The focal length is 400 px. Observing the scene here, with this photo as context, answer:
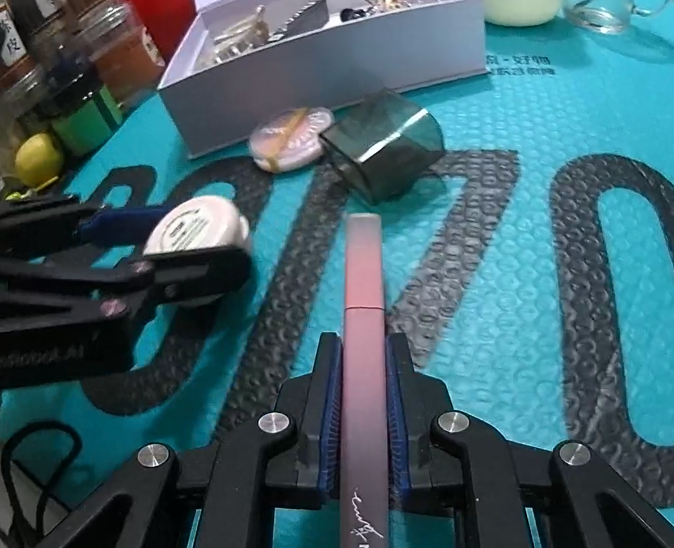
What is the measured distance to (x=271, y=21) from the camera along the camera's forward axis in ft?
1.22

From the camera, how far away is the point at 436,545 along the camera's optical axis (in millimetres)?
99

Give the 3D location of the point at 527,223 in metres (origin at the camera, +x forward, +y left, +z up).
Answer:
(0.160, -0.084, 0.021)

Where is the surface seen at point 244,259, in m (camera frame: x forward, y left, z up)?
(0.152, 0.036, 0.005)

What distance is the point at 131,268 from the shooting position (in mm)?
115

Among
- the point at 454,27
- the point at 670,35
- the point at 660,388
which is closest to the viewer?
the point at 660,388

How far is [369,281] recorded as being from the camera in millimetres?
129

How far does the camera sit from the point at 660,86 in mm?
192

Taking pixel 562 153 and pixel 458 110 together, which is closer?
pixel 562 153

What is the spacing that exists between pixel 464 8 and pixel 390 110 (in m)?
0.11

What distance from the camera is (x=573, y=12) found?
10.21 inches

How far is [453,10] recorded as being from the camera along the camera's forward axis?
0.20 m

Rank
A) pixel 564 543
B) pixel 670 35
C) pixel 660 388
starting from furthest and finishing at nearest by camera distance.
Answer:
1. pixel 670 35
2. pixel 660 388
3. pixel 564 543

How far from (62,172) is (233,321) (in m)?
0.32

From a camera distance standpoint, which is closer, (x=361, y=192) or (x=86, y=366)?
(x=86, y=366)

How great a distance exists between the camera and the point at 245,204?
8.42 inches

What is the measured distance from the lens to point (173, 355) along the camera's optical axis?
6.50 inches

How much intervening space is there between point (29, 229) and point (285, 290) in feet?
0.39

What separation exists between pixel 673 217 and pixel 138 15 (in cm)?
51.2

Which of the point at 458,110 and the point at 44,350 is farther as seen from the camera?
the point at 458,110

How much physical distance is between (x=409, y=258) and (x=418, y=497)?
11.1cm

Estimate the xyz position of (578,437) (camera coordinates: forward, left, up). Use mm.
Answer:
(105, -78, -56)

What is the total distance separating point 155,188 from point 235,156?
0.06m
